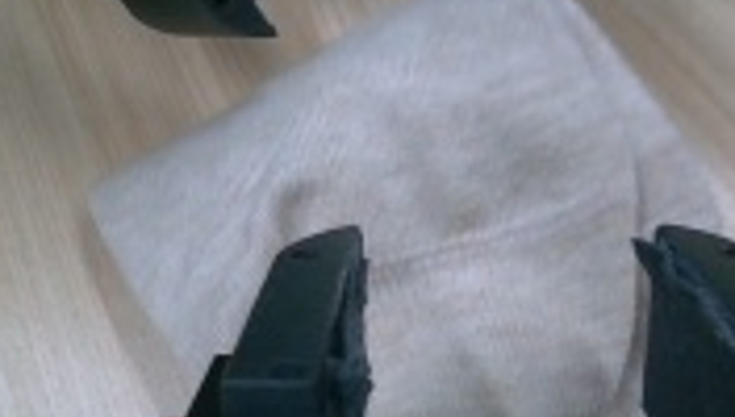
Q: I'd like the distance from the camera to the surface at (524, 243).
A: 12.9 cm.
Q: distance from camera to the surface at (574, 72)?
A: 13.1 cm.
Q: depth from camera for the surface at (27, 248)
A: 16.8 cm.
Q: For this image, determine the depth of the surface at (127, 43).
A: 19.0 cm.
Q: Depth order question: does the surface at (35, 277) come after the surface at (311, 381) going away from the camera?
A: Yep.
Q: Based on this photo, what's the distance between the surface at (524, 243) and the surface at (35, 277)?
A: 8.9 cm.
